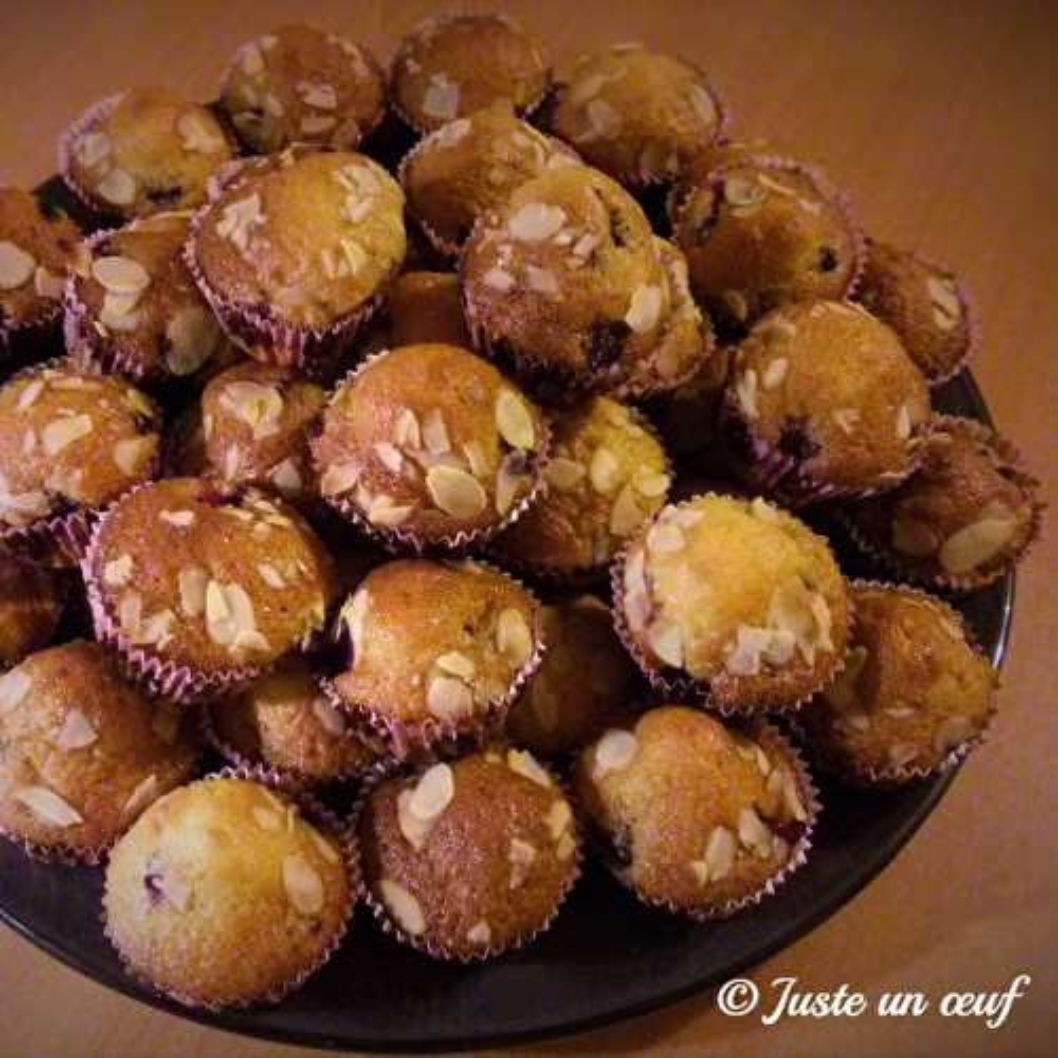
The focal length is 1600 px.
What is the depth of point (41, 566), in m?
0.40
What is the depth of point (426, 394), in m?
0.38
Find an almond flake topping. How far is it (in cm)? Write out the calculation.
Pixel: (49, 807)
Edge pixels: (15, 790), (83, 822)
Size in the image = sqrt((83 - 15)^2 + (822 - 790)^2) = 75 px
True size: about 1.7 cm
Distance = focal length * true size / size in the image = 1600 * 1.7 / 75 = 36.3 cm
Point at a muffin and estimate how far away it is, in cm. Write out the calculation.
Pixel: (206, 585)
Edge pixels: (85, 580), (337, 587)
Size in the image = sqrt((337 - 85)^2 + (587 - 580)^2) = 252 px
True size: about 5.8 cm
Distance = focal length * true size / size in the image = 1600 * 5.8 / 252 = 36.8 cm
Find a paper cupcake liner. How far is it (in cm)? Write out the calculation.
Pixel: (331, 942)
Edge pixels: (210, 1010), (324, 807)
Size in the image = sqrt((324 - 210)^2 + (1010 - 807)^2) = 233 px
True size: about 5.5 cm
Distance = focal length * true size / size in the image = 1600 * 5.5 / 233 = 37.8 cm
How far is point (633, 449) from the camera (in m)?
0.41
